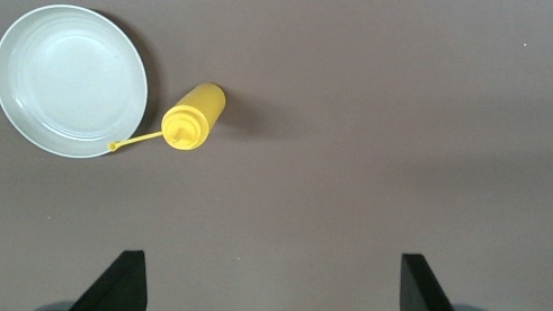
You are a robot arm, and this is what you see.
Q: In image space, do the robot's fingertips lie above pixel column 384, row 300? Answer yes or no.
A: yes
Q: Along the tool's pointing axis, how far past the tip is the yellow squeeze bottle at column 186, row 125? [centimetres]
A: 27.0 centimetres
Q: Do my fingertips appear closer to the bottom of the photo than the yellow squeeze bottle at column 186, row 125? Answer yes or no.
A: yes
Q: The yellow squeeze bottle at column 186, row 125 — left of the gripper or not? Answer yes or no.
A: yes
